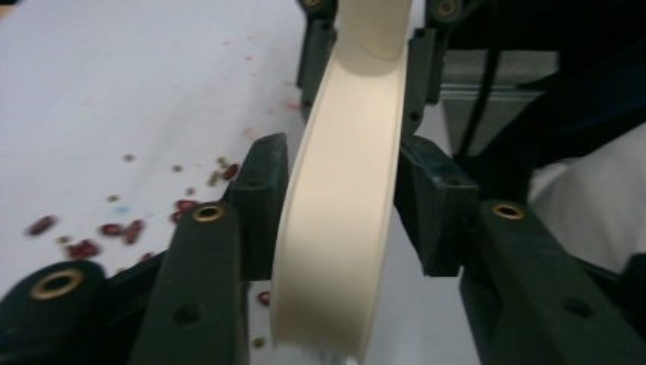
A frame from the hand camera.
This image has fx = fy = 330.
camera to the point at column 128, row 34 distance pls
Report lengths in cm. Answer in JSON.
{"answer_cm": 36.5}
How far is the point at column 128, row 34 away from the point at column 147, row 15, in cm? Answer in JSON.
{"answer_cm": 4.0}
How far does the camera sit from the point at column 147, row 15, in cm? Answer in JSON.
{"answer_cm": 38.7}
The point at column 384, row 272 and the point at column 175, row 260: which one is nearer to the camera? Answer in JSON.
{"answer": "point at column 175, row 260"}
Would you say the point at column 47, row 31 is behind the point at column 253, row 73, depth-wise, from the camera's view? Answer in JSON.
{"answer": true}
